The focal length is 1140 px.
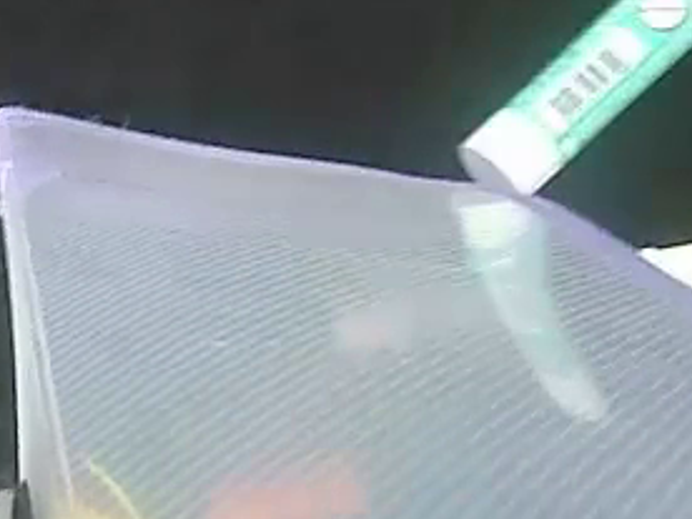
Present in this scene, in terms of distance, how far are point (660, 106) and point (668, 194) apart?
2.1cm

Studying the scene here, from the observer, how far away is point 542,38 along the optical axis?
11.51 inches

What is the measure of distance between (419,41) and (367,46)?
13 millimetres

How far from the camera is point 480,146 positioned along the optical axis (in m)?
0.287

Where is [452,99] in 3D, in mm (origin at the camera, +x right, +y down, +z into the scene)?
(25, -38, 288)

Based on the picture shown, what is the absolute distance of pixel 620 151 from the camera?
0.979 ft

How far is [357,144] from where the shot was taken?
0.283 m

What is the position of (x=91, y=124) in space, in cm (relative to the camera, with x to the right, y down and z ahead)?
(-5.9, -3.2, 26.6)

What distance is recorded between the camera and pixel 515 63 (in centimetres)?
29.1

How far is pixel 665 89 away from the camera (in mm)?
300

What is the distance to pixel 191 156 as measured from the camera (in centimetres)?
26.9

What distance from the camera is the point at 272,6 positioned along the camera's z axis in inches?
10.85

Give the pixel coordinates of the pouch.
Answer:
[374, 445]
